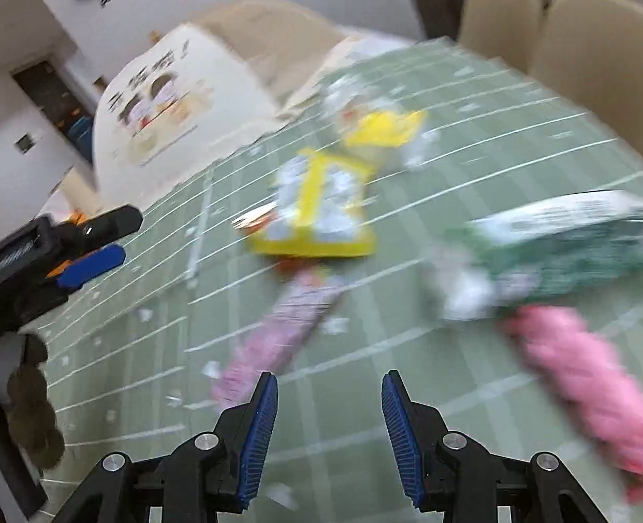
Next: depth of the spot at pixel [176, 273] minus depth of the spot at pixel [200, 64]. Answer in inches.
about -3.9 in
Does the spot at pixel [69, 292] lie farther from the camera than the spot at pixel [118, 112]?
no
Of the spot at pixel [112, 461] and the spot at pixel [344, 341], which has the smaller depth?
the spot at pixel [112, 461]
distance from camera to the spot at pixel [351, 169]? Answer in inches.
about 10.4 in
